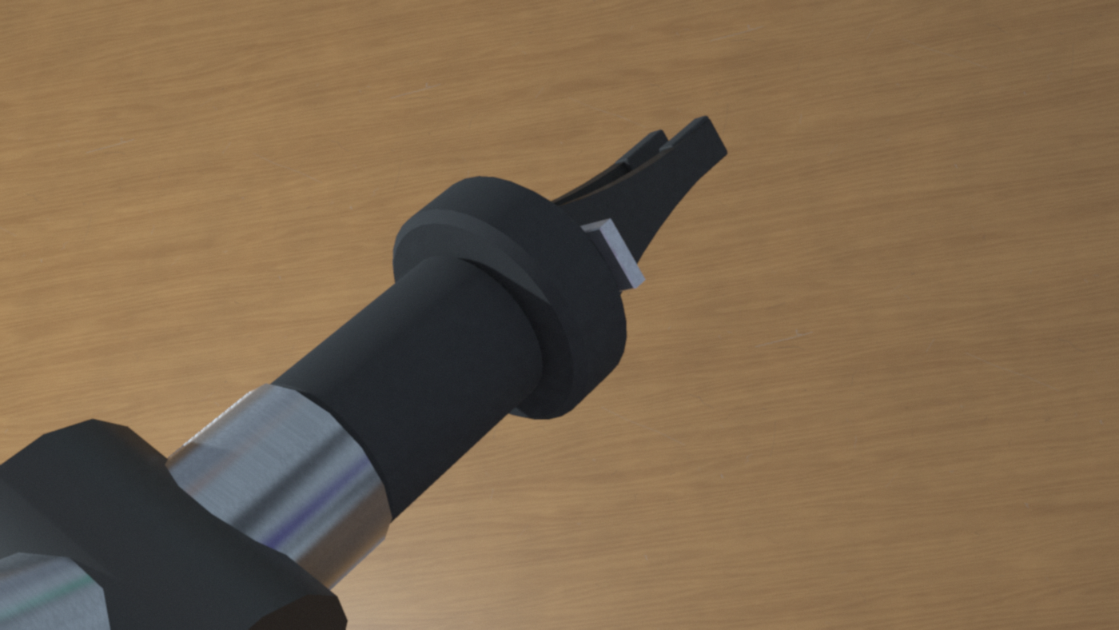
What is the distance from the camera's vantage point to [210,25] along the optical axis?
1706 mm

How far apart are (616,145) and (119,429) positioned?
44.57 inches

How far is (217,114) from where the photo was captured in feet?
5.456

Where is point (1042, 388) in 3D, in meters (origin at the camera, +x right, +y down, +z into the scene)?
(0.406, 0.062, 1.400)

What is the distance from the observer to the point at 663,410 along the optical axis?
4.776 feet

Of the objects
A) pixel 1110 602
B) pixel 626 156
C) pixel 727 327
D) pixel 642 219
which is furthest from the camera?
pixel 727 327

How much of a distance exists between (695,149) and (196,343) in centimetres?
106.5

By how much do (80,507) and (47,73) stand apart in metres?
1.390

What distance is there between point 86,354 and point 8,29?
15.70 inches

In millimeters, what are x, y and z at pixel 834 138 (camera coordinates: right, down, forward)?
(252, -161, 1524)

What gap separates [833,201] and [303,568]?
1.115 m

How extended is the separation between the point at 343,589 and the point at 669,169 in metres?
0.952

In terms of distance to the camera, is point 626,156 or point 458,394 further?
point 626,156

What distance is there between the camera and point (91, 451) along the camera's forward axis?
1.453ft

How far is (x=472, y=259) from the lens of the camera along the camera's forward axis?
0.517m

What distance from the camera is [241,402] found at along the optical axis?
0.475 metres

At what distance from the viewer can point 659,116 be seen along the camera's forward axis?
5.143 ft

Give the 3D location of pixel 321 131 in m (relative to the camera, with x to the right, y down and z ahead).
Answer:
(-0.233, -0.180, 1.632)

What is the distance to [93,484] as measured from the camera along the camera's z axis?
1.418ft

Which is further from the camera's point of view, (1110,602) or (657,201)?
(1110,602)

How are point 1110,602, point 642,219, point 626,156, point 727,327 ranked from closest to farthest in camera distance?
1. point 642,219
2. point 626,156
3. point 1110,602
4. point 727,327

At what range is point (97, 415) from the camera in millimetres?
1559

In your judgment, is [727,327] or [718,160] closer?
[718,160]
